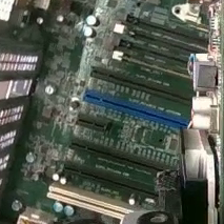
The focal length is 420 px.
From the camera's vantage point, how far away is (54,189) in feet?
1.12

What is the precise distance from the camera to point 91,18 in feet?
1.08

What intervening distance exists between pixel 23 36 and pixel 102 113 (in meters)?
0.09

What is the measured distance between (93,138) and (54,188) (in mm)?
48

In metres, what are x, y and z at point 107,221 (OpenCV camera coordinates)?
(-0.002, 0.089, 0.354)

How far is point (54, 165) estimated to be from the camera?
0.35 metres

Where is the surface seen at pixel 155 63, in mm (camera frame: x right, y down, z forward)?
(35, -39, 331)

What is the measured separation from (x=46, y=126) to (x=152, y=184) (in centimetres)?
9.8

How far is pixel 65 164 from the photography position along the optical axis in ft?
1.15

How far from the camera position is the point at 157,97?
1.098 feet

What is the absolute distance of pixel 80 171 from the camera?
346 millimetres

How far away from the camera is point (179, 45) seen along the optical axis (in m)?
0.33

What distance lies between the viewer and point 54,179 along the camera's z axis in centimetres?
34.6

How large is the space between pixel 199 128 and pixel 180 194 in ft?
0.10

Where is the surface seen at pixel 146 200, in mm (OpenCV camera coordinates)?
(29, 71, 343)

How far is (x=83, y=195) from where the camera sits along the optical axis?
1.122 ft
